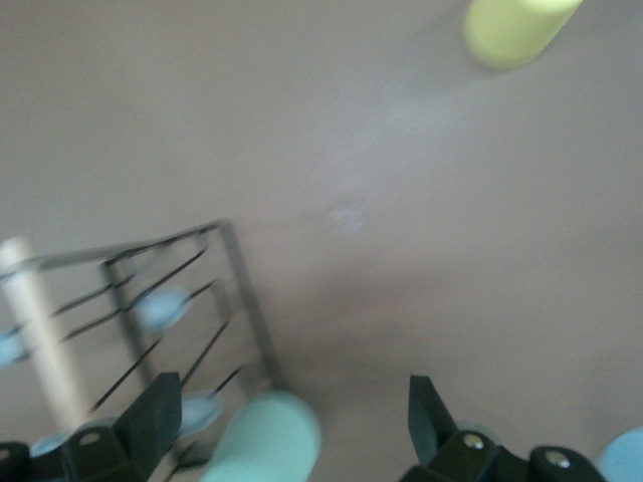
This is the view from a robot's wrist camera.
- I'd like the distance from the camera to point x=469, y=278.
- Maybe 0.362 meters.
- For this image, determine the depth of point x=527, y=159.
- Depth: 0.347 meters.
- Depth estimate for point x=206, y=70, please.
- It's about 0.367 meters away.
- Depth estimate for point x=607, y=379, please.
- Around 0.358 meters.
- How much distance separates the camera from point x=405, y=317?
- It's roughly 0.370 meters from the lens.
